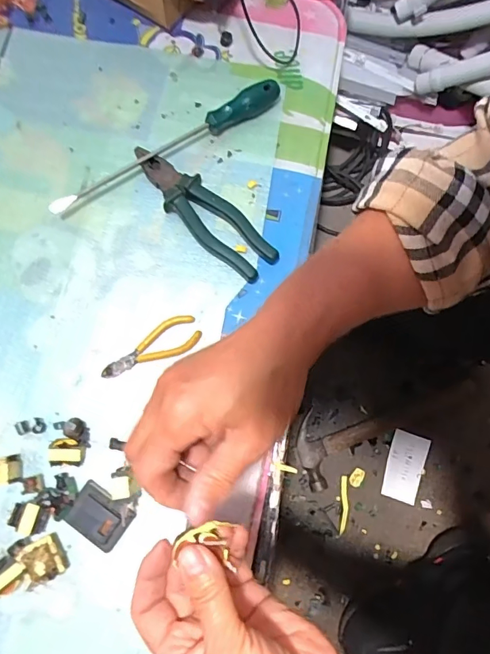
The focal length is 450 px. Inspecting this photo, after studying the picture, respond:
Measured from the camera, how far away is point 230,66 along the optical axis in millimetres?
552

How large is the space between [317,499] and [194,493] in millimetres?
528

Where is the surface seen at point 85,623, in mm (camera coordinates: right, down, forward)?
(-147, 274, 413)

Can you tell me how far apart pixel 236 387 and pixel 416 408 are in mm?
580

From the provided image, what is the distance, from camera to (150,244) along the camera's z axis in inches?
19.26

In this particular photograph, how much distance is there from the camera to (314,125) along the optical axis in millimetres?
539

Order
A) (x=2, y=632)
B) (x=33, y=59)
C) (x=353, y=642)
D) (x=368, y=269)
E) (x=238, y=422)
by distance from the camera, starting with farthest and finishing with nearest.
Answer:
(x=353, y=642) > (x=33, y=59) > (x=2, y=632) > (x=368, y=269) > (x=238, y=422)

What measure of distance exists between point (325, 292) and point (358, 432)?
0.50 meters

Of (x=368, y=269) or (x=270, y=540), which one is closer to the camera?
(x=368, y=269)

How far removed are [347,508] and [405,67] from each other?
0.74 m

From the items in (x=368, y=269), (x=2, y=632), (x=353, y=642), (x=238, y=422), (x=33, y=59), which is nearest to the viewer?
(x=238, y=422)

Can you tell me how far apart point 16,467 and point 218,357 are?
0.998 feet

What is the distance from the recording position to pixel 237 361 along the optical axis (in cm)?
24.8

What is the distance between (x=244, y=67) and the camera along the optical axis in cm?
55.1

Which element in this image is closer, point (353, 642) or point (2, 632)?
point (2, 632)

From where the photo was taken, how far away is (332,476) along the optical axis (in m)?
0.72

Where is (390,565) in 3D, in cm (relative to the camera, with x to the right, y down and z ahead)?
(22.7, 37.1, 69.5)

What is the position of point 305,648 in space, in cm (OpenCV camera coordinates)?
(3.3, 17.7, 24.6)

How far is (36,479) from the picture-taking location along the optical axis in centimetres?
43.6

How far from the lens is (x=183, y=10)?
0.54 metres

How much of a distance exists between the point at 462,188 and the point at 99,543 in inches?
16.33

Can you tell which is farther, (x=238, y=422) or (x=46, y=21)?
(x=46, y=21)

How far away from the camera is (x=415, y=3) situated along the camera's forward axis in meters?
0.68
